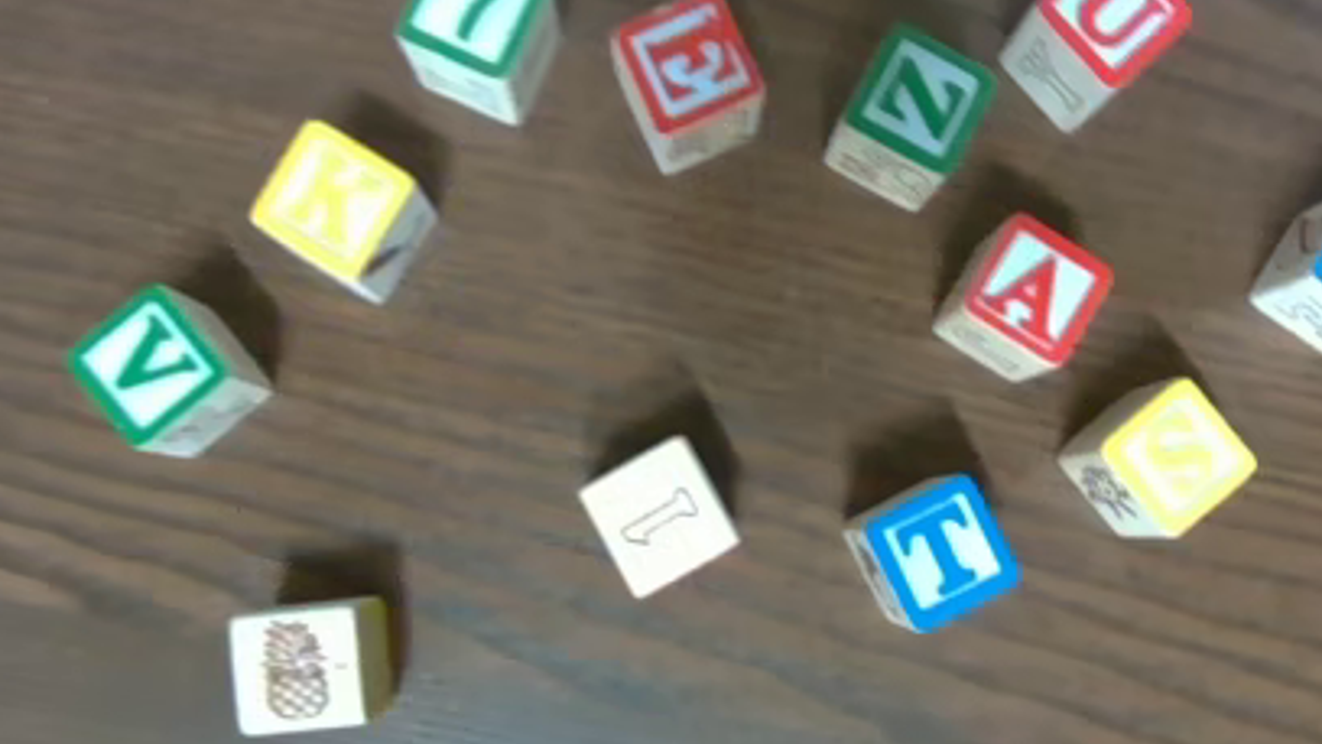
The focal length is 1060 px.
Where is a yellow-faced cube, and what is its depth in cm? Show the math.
Position in the image: (342, 209)
Endpoints: (312, 265), (379, 158)
Apparent span = √((379 - 312)² + (265 - 158)²) = 126 px
True span ≈ 3.1 cm
Distance from the camera = focal length · true span / apparent span = 1060 · 3.1 / 126 = 26.1 cm
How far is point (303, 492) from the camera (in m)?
0.287
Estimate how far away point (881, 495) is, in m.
0.291
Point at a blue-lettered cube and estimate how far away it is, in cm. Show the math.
Position in the image: (937, 560)
Endpoints: (903, 494), (964, 616)
Apparent span = √((964 - 903)² + (616 - 494)²) = 136 px
True span ≈ 3.4 cm
Distance from the camera = focal length · true span / apparent span = 1060 · 3.4 / 136 = 26.5 cm
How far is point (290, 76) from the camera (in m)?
0.288
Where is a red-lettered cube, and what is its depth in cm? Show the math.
Position in the image: (683, 56)
Endpoints: (656, 8), (724, 152)
Apparent span = √((724 - 656)² + (152 - 8)²) = 159 px
True span ≈ 3.9 cm
Distance from the camera = focal length · true span / apparent span = 1060 · 3.9 / 159 = 26.0 cm
